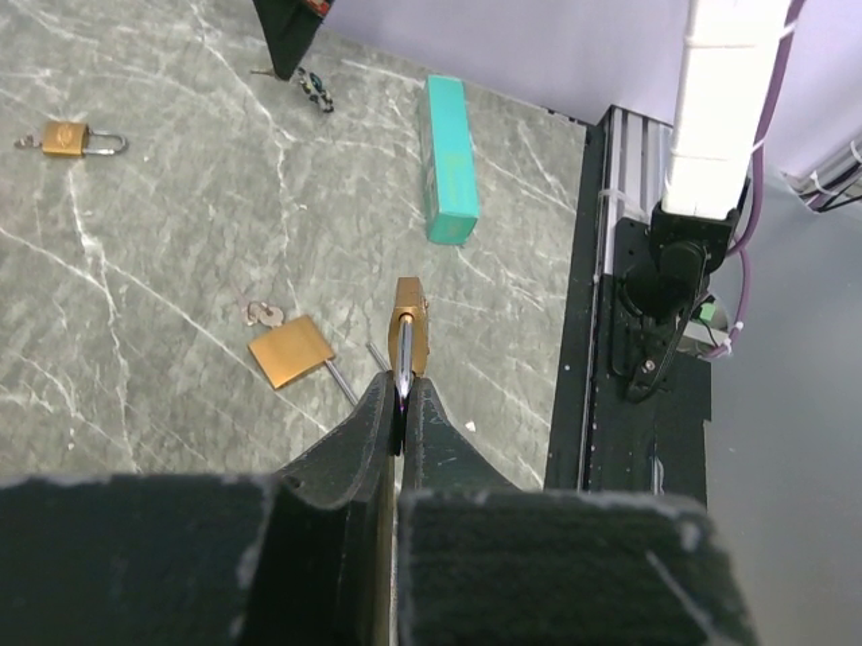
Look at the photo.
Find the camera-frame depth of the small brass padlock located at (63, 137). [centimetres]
Approx. 47.2 centimetres

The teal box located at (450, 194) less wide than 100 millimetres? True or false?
True

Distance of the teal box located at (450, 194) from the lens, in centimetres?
Approx. 50.0 centimetres

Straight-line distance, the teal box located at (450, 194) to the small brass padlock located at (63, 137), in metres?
Approx. 0.355 metres

